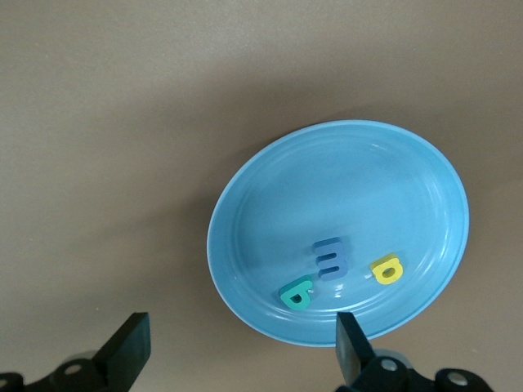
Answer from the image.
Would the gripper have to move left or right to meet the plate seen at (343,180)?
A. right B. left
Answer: A
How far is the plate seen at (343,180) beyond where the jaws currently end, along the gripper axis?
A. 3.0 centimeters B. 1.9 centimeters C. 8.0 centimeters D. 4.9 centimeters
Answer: C
